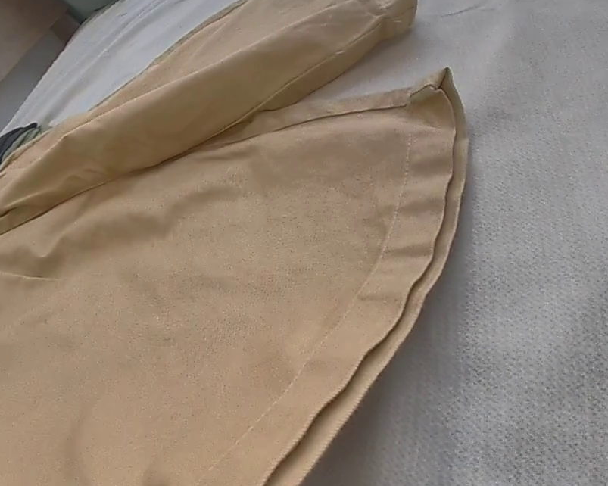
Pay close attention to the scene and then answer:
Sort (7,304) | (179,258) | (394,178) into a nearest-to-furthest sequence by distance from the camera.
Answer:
(394,178) → (179,258) → (7,304)

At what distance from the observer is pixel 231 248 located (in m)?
0.182

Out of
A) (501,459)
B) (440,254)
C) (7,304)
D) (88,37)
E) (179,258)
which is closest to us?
(501,459)

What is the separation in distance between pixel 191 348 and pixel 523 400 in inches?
4.86

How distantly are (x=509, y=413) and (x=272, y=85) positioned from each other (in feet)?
0.687

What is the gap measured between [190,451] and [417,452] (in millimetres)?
77

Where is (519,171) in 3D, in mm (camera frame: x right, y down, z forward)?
(85, -30, 156)

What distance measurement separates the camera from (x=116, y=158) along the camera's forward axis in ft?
0.839

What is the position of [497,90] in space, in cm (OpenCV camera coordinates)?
(9.2, -7.3, 18.6)

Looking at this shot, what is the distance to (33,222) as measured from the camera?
10.78 inches

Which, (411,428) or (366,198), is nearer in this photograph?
(411,428)

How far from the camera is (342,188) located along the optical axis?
7.01 inches

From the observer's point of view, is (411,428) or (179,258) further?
(179,258)

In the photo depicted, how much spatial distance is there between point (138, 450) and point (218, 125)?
7.56 inches

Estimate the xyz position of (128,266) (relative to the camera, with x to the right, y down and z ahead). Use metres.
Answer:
(-0.097, 0.011, 0.205)

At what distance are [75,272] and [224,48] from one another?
213mm

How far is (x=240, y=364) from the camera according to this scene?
0.142 metres

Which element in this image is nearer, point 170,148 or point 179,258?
point 179,258

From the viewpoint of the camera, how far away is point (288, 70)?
23.8 centimetres

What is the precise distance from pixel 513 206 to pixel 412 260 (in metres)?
0.047

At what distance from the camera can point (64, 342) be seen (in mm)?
186

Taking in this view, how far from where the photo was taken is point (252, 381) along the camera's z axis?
0.440 feet

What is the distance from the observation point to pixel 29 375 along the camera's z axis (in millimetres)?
178
